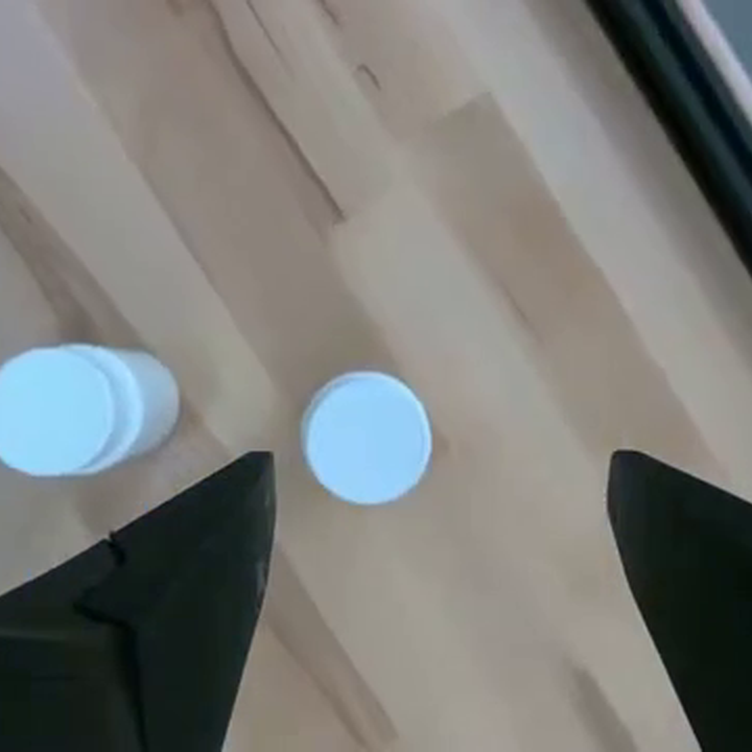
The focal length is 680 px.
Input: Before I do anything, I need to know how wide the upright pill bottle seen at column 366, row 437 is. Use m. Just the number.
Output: 0.036
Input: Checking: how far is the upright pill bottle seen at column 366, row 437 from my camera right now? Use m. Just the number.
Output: 0.190
